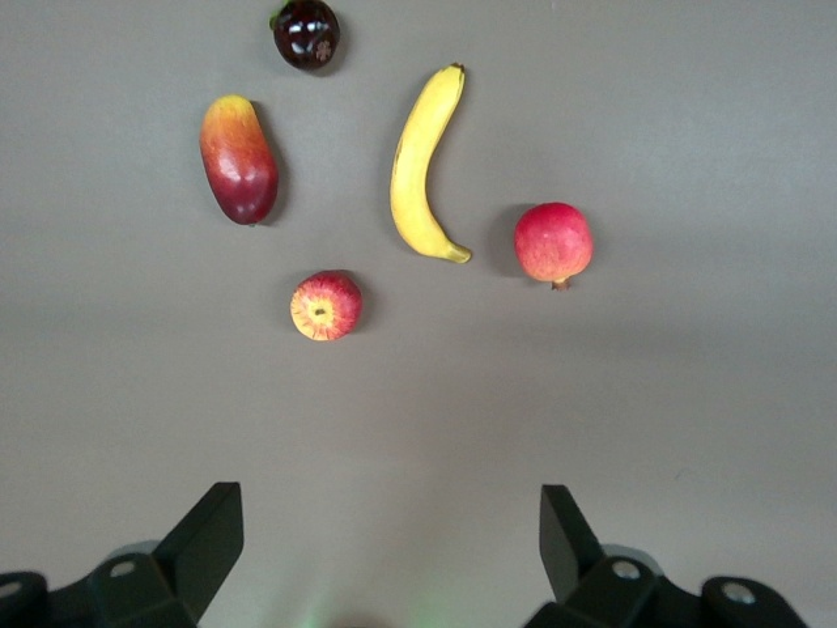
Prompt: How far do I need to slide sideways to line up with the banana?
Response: It's 2 cm to the right.

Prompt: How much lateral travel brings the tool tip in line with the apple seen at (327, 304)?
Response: Close to 8 cm to the left.

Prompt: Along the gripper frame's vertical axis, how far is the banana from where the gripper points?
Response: Approximately 23 cm up.

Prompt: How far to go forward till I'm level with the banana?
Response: 34 cm ahead.

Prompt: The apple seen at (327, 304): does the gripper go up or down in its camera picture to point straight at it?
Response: I'd say up.

